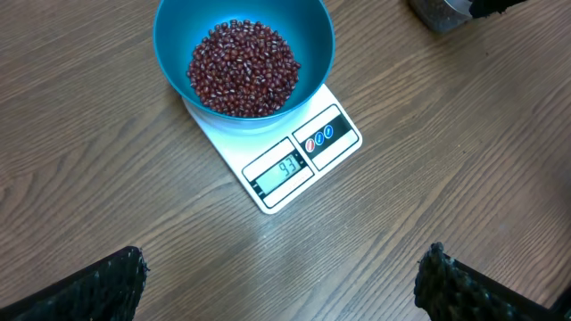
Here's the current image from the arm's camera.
Pointing the fingers straight at the blue bowl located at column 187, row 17 calls for a shift of 10.1 cm to the left and 7.5 cm up.
The fingertips would draw even with the white scale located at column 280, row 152 after a forward move of 23.0 cm.
Laterally, the white scale lies away from the gripper tips by 0.7 cm to the left.
